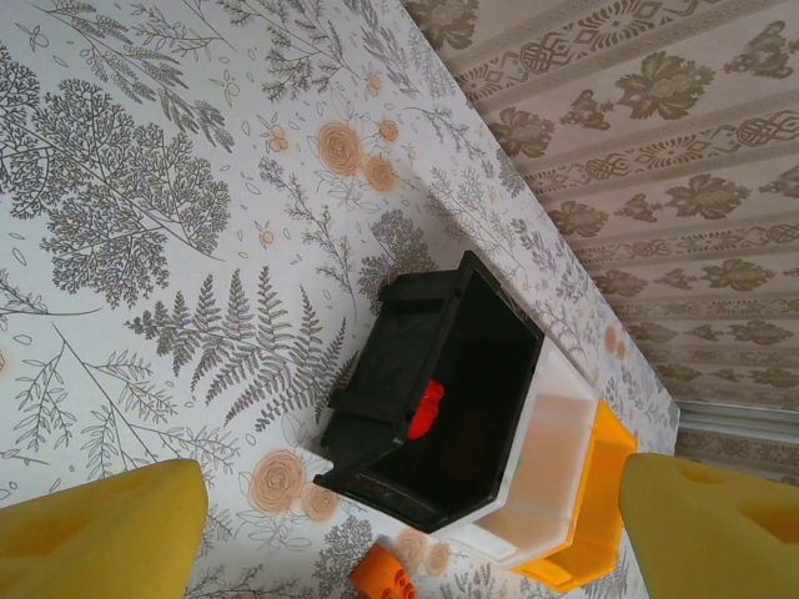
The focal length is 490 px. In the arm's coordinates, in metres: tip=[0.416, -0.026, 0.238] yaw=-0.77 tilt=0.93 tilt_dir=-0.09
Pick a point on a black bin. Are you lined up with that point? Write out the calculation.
Black bin: at (375, 399)
Where the gripper would land if it went straight down: (101, 395)
Error right in the image ≈ 0.143 m
Error up in the image ≈ -0.012 m
Image right, in the arm's axes = (cos(yaw), sin(yaw)) = (cos(-0.77), sin(-0.77)) = (0.718, -0.696)
Image up, in the arm's axes = (-sin(yaw), cos(yaw)) = (0.696, 0.718)
Move = error right * image right + error up * image up = 0.143 * (0.718, -0.696) + (-0.012) * (0.696, 0.718) = (0.094, -0.108) m
New position = tip + move = (0.416, -0.026) + (0.094, -0.108) = (0.510, -0.134) m
Distance to move = sqrt(0.094^2 + (-0.108)^2) = 0.143 m
Lined up (within 0.02 m)? 0.143 >= 0.02, so no
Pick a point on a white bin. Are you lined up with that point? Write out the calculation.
White bin: at (556, 444)
Where the gripper would land if it went straight down: (101, 395)
Error right in the image ≈ 0.379 m
Error up in the image ≈ -0.079 m
Image right, in the arm's axes = (cos(yaw), sin(yaw)) = (cos(-0.77), sin(-0.77)) = (0.718, -0.696)
Image up, in the arm's axes = (-sin(yaw), cos(yaw)) = (0.696, 0.718)
Move = error right * image right + error up * image up = 0.379 * (0.718, -0.696) + (-0.079) * (0.696, 0.718) = (0.217, -0.321) m
New position = tip + move = (0.416, -0.026) + (0.217, -0.321) = (0.633, -0.347) m
Distance to move = sqrt(0.217^2 + (-0.321)^2) = 0.387 m
Lined up (within 0.02 m)? 0.387 >= 0.02, so no
